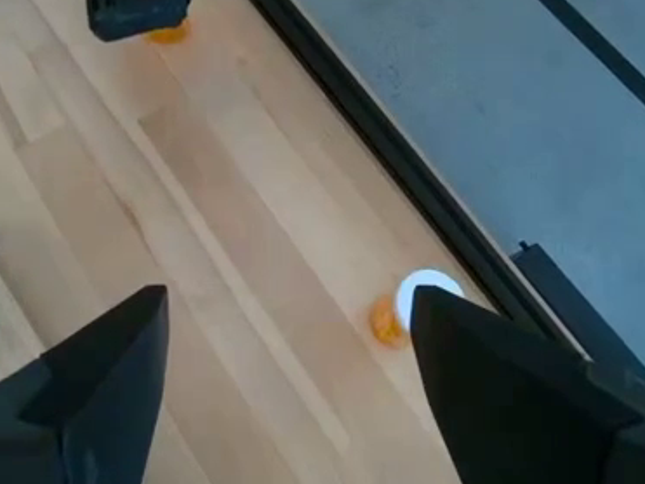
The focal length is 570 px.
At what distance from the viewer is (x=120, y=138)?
42.8 cm

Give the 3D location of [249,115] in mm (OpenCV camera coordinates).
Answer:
(-60, -103, 459)

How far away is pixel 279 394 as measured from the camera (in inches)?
15.61

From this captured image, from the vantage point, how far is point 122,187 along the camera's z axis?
0.417m

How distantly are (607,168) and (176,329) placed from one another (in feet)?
4.847

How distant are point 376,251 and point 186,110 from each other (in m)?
0.188

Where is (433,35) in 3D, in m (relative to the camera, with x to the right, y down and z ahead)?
(0.302, -0.571, 1.608)

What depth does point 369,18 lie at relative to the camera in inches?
62.32

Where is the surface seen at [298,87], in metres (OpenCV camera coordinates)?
(-0.021, -0.130, 0.476)

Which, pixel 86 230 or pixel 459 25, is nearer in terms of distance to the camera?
pixel 86 230

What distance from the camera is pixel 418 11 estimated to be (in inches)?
63.92

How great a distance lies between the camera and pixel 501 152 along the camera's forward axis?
153.6 cm

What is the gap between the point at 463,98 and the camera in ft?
5.131

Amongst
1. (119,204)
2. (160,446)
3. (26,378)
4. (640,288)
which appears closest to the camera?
(26,378)

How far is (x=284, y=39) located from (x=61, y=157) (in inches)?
8.45

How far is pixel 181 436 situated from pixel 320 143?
24.6cm

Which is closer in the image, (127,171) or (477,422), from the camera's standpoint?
(477,422)

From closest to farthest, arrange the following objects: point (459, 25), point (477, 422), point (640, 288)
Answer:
point (477, 422)
point (640, 288)
point (459, 25)

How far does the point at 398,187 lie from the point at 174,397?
0.776 feet

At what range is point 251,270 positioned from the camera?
41.9 cm

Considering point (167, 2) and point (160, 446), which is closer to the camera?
point (167, 2)

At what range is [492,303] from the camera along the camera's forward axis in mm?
451

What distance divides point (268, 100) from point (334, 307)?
0.179 m
